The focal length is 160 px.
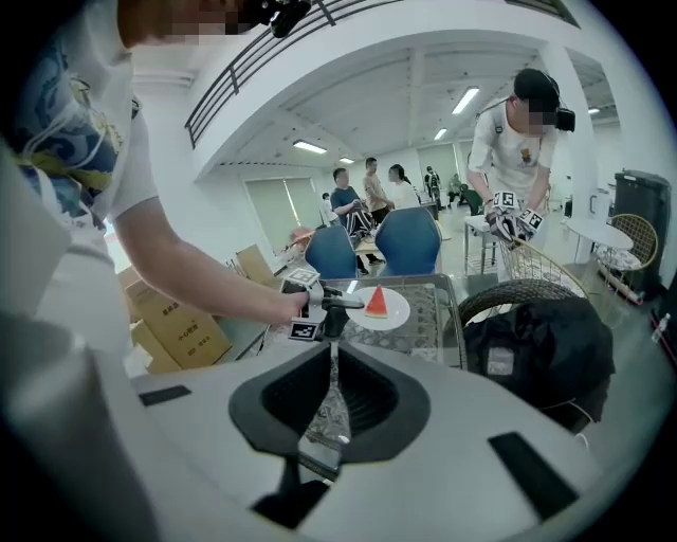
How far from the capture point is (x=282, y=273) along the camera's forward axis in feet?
13.32

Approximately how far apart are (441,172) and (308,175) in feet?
17.07

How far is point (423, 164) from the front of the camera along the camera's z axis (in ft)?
16.75

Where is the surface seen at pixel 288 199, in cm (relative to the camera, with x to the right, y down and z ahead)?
(-162.3, -222.5, 491.2)

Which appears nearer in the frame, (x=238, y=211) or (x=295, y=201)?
(x=238, y=211)

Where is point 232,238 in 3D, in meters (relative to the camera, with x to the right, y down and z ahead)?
(-2.334, -0.632, 3.148)

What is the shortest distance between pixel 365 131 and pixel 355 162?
2.30m

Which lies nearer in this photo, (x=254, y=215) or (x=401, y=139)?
(x=254, y=215)

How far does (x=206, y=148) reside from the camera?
71.04 inches

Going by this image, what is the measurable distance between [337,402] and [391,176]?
2.47 metres

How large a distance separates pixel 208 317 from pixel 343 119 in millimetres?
4008

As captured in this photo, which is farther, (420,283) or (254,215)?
(254,215)

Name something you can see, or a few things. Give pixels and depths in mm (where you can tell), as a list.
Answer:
- bag (541, 349)
- table (440, 307): 416 mm
- plate (397, 313): 348 mm
- watermelon (378, 301): 350 mm
- boxes (181, 328)

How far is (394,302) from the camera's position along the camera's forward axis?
0.38 meters

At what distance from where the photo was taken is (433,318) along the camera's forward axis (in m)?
0.39

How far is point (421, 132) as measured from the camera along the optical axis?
3814 millimetres

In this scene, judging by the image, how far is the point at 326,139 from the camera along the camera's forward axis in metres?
3.34

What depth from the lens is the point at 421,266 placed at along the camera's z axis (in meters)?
1.03
